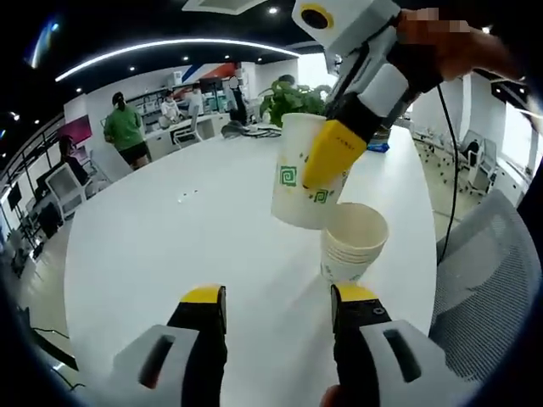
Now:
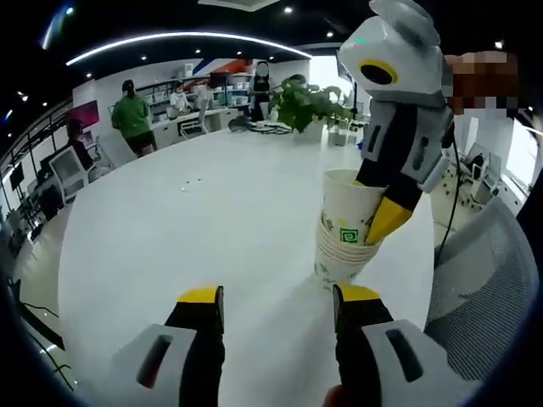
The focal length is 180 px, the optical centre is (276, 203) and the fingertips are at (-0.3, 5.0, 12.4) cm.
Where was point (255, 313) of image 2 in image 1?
[262, 317]
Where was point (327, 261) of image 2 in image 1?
[330, 262]
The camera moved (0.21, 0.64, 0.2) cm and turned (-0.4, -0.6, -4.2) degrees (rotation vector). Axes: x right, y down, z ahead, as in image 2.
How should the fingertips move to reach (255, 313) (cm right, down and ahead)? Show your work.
Match in image 1: (262, 317)
Lens distortion: too large to triangulate
Estimated depth ≈ 19.0 cm
Right of the camera ≈ -2.5 cm
Down from the camera ≈ 13.5 cm
From the fingertips = (right, down, depth) - fingertips = (-2.5, 13.5, 19.0) - (-0.3, 5.0, 12.4) = (-2.2, 8.5, 6.6) cm
Between the fingers? no
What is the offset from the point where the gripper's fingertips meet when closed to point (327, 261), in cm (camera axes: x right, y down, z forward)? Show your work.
Match in image 1: (330, 262)
Lens distortion: small
Without the rotation = (330, 262) rotated by (0.4, 0.6, 4.2) degrees = (328, 265)
Shift in y = 265 - 261 = 4 px, too small to triangulate
Estimated depth ≈ 17.4 cm
Right of the camera ≈ 5.3 cm
Down from the camera ≈ 6.0 cm
From the fingertips = (right, down, depth) - fingertips = (5.3, 6.0, 17.4) - (-0.3, 5.0, 12.4) = (5.6, 1.0, 5.0) cm
Between the fingers? no
